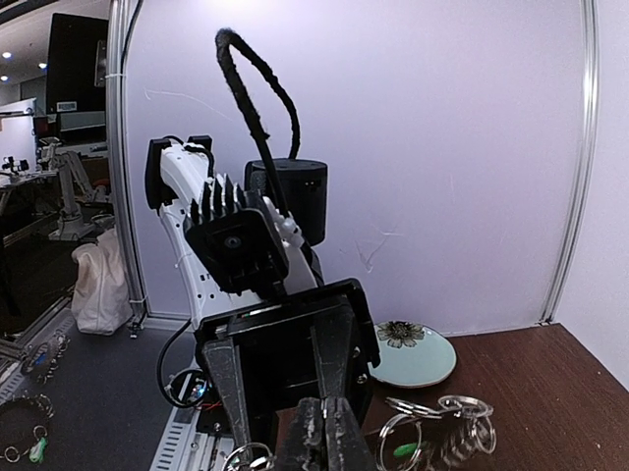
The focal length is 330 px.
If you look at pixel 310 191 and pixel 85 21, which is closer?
pixel 310 191

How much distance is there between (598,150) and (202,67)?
865 mm

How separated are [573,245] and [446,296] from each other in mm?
360

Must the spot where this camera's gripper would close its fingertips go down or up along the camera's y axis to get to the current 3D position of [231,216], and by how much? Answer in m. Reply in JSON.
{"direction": "up", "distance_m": 0.061}

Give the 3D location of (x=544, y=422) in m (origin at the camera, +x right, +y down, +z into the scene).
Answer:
(0.376, 0.316, 0.404)

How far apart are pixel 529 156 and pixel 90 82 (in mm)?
985

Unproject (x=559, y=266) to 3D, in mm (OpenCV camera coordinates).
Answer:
(608, 85, 689)

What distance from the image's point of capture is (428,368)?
1.810 feet

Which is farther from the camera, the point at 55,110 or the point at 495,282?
the point at 495,282

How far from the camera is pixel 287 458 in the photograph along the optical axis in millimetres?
61

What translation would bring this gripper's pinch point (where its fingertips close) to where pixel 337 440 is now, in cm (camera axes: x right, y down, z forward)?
(0.3, -0.6, -2.4)

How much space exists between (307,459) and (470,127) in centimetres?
66.4

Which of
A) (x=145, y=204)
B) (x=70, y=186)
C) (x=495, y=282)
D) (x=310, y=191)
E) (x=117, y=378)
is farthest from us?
(x=70, y=186)

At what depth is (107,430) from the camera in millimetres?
376

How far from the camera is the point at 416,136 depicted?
59.8 centimetres

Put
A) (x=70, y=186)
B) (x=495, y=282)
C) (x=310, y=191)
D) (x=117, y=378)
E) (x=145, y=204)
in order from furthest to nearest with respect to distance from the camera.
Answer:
(x=70, y=186) > (x=495, y=282) > (x=145, y=204) > (x=117, y=378) > (x=310, y=191)

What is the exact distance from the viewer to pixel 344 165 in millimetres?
613

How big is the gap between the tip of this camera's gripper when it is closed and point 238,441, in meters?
0.056

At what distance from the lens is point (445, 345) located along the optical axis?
1.963 ft

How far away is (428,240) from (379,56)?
0.379 metres

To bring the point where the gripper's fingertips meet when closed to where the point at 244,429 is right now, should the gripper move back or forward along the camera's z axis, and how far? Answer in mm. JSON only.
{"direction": "forward", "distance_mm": 31}

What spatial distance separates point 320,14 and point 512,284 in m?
0.724

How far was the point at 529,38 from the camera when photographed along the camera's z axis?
525 mm

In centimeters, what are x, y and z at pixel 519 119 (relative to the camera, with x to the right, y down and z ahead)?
(42.1, -23.9, 58.7)

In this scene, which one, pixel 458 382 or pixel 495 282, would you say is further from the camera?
pixel 495 282

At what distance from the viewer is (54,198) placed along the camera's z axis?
10.763ft

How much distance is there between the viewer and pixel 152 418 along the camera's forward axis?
1.378 feet
